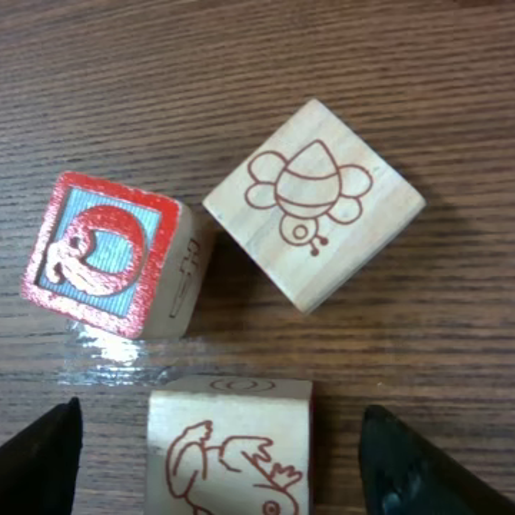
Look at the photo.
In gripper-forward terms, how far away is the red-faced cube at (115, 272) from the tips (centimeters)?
1.3 cm

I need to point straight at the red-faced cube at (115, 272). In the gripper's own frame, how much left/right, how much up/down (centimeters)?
2.1 cm left, 2.9 cm up

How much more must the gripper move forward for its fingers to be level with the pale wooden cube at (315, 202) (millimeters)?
11 mm

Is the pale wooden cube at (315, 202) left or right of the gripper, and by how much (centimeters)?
1.8 cm right

